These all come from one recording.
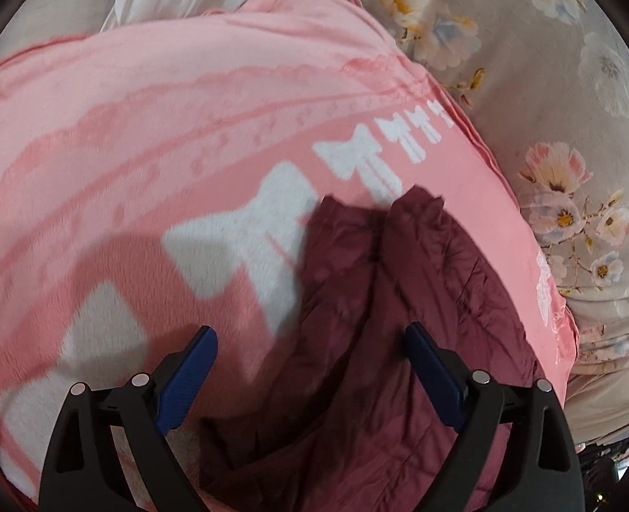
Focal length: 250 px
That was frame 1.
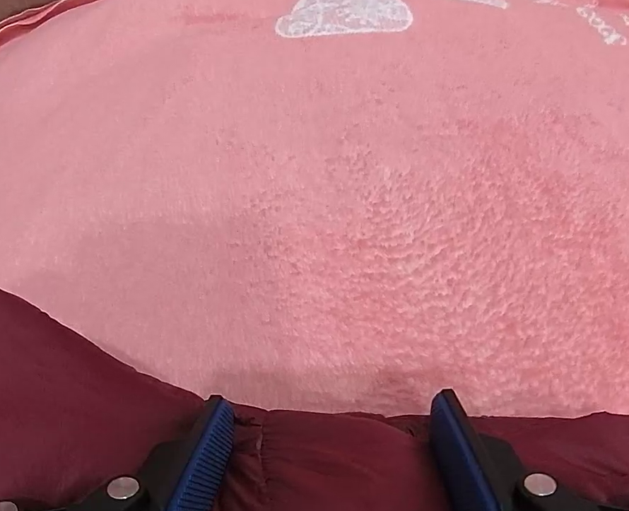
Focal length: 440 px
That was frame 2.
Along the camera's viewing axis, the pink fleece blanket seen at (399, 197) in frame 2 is 193mm out.
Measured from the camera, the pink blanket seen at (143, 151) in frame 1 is 129mm away.
